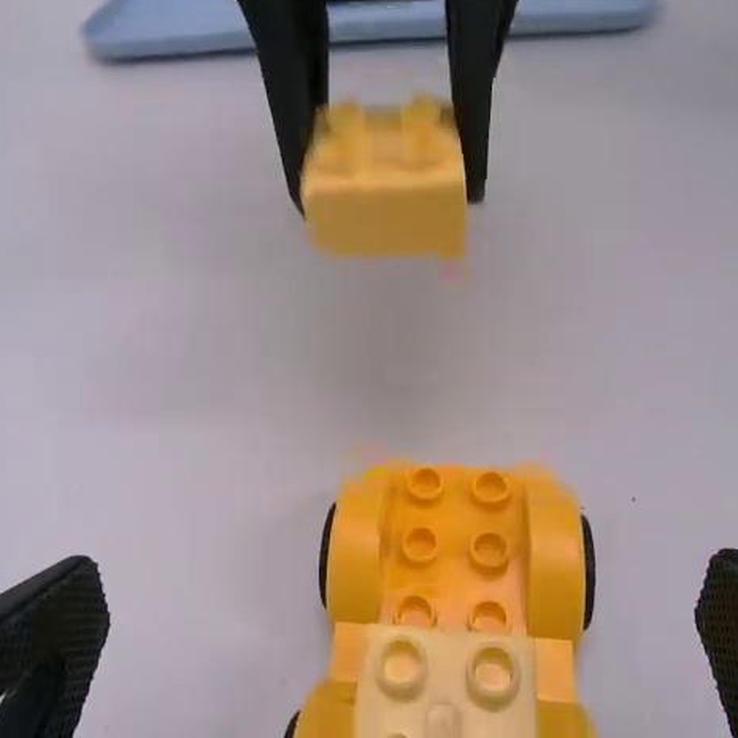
Prompt: does the pale yellow block at <446, 692> fall within 0.018 meters of gripper tips
Response: No.

